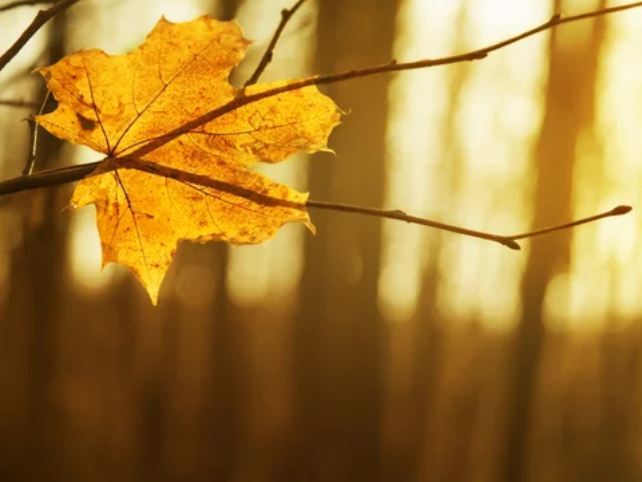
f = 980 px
[INFO] estimated depth of the dry autumn leaf at (175, 153): 39.5cm
[INFO] depth reading for the surface at (229, 130): 39.0cm
[INFO] distance between the dry autumn leaf at (175, 153) and the surface at (203, 55): 4.2cm
[INFO] measured depth of the surface at (203, 55): 37.7cm
